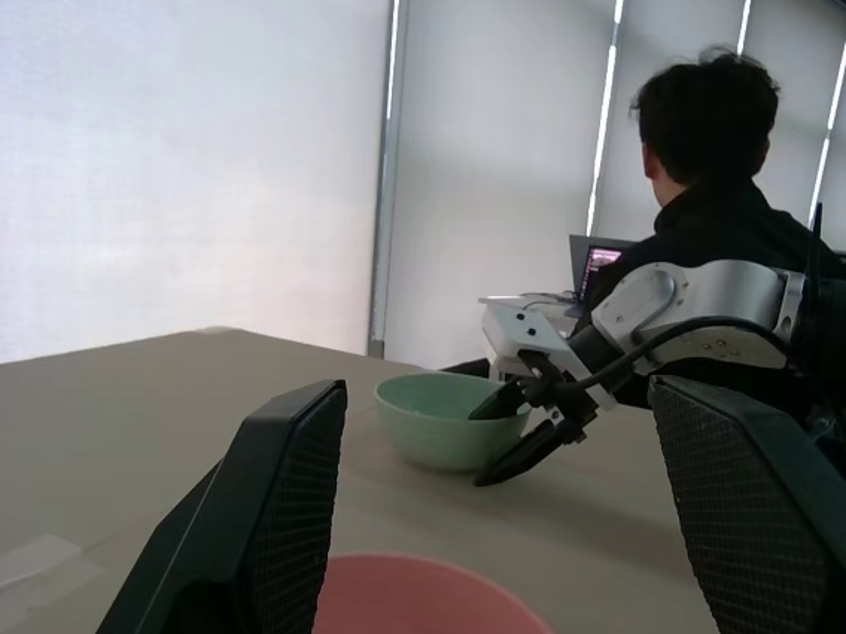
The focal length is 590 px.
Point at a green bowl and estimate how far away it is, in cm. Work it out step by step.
Location: (417, 424)
Endpoints: (380, 418), (524, 427)
Size in pixels = sqrt((524 - 380)**2 + (427 - 418)**2) = 144 px
Physical size ~ 11.4 cm
Distance from the camera = focal length * physical size / size in pixels = 590 * 11.4 / 144 = 46.7 cm
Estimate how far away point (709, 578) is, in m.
0.082
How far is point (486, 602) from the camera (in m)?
0.239
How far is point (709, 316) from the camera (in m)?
0.335
